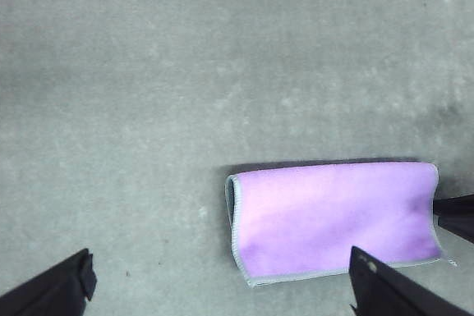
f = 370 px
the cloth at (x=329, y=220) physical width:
0.12 m.
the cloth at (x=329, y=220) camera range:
0.39 m.
